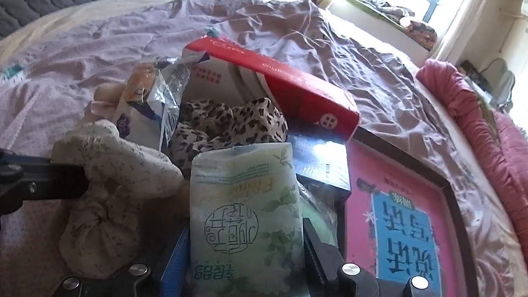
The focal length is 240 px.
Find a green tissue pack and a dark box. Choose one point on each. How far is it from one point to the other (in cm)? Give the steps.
Green tissue pack: at (248, 213), depth ~ 10.4 cm
Dark box: at (321, 159), depth ~ 17.3 cm
Gap in the image plane ~ 6.0 cm
Depth gap = 17.3 - 10.4 = 6.9 cm
Distance = sqrt(gap in the image plane**2 + depth gap**2) = sqrt(6.0**2 + 6.9**2) = 9.1 cm
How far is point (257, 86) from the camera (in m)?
0.202
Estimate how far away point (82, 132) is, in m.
0.094
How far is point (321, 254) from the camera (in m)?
0.086
